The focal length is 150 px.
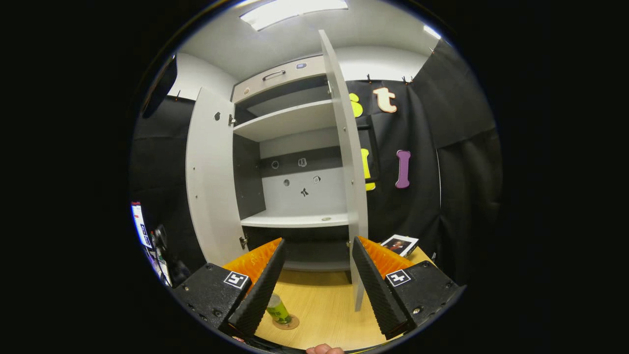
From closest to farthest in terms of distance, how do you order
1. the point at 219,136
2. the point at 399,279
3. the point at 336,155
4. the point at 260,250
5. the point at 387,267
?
the point at 399,279 → the point at 387,267 → the point at 260,250 → the point at 219,136 → the point at 336,155

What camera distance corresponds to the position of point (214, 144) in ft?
1.443

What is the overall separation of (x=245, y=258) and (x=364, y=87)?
1283mm

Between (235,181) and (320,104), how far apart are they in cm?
48.6

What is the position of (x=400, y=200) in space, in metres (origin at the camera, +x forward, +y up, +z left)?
(0.897, -0.090, -0.591)

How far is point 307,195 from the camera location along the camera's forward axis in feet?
2.471

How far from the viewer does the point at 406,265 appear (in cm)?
7.8

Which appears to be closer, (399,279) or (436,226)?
(399,279)

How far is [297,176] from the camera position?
0.753 metres

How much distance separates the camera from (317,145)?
2.326 feet

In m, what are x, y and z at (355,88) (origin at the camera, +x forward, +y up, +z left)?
(0.837, 0.874, -0.308)

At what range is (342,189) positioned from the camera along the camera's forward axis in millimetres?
709

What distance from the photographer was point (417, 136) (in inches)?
31.72

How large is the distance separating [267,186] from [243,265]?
745 mm

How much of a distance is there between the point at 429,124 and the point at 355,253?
123.7 cm

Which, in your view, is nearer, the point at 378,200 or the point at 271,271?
the point at 271,271

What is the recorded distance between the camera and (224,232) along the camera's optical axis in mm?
459

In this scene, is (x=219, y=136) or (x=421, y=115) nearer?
(x=219, y=136)

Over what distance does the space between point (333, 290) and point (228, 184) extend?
62.4 cm

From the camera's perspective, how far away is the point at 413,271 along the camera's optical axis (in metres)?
0.064

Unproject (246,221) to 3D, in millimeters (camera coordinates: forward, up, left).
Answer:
(576, -156, 294)

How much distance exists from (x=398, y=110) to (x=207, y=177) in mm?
1232

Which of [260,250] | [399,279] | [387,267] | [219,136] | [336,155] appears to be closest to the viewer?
[399,279]
